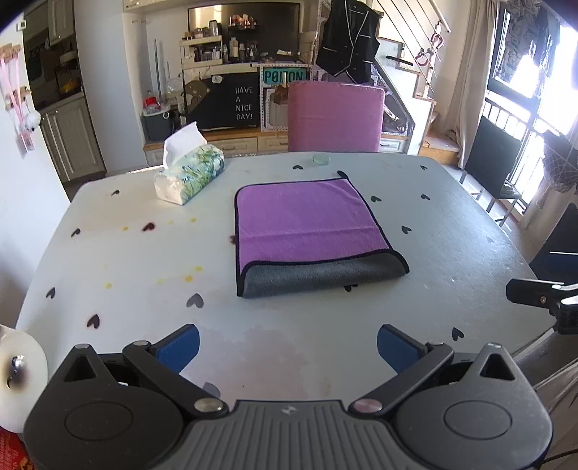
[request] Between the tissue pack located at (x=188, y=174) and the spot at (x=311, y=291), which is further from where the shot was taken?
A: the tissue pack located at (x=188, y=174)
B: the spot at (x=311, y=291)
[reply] A
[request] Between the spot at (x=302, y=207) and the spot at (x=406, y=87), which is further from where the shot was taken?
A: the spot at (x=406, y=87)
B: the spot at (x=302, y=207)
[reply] A
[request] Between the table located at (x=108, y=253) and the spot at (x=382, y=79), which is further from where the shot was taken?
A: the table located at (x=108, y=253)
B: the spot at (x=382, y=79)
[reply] B
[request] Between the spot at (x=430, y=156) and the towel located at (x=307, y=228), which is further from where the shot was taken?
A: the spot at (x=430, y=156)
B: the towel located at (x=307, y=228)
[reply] A
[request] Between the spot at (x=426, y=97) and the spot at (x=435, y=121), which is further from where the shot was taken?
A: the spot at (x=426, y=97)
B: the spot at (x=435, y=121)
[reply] B
